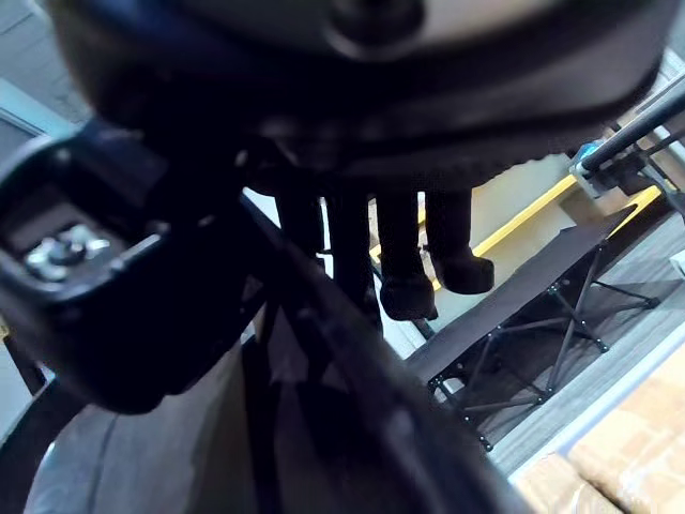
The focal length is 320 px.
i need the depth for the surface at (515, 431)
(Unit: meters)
1.247 m.

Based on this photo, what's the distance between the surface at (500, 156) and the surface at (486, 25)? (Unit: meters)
0.023 m.

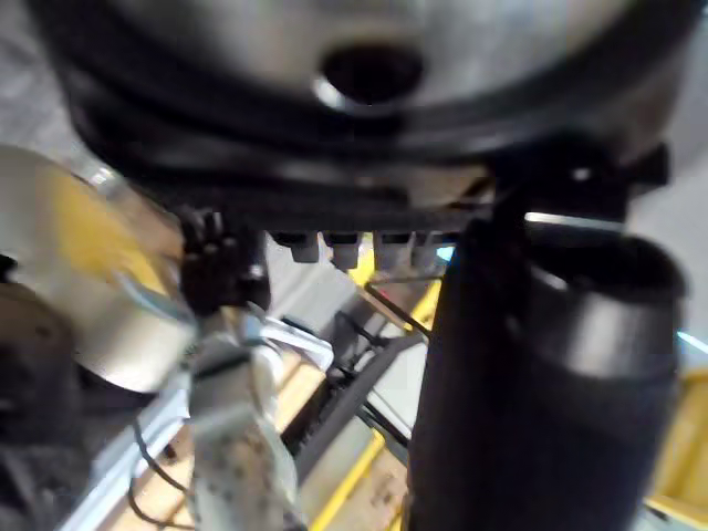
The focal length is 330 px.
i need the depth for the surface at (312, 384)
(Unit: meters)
0.699 m.

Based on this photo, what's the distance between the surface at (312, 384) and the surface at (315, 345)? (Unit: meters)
0.117 m.

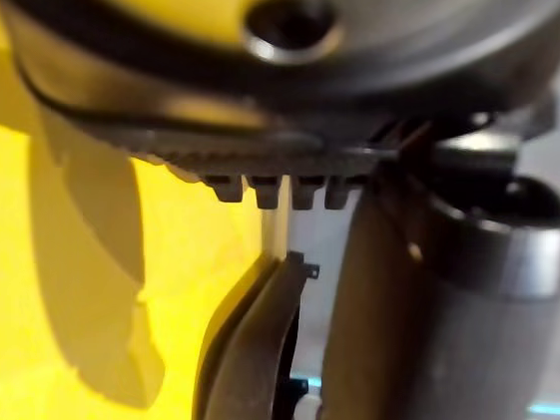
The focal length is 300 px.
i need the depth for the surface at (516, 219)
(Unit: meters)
0.042 m.

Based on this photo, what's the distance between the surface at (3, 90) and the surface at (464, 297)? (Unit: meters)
0.095 m.

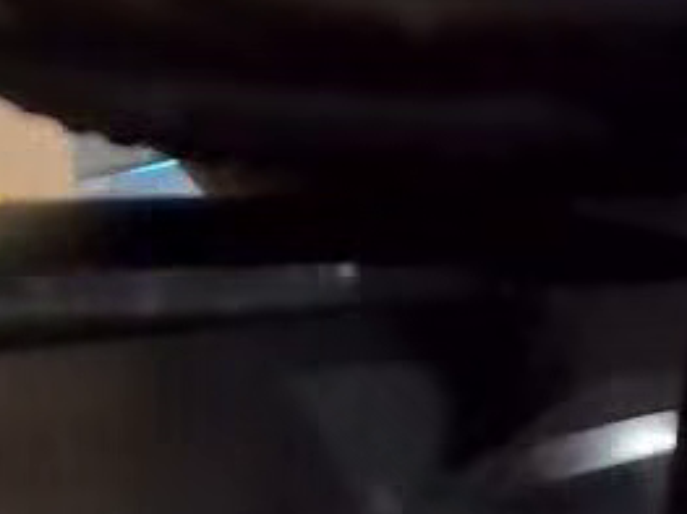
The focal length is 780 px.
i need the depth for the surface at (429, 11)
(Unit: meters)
0.050 m.

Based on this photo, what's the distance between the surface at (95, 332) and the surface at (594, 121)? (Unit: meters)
0.042 m.

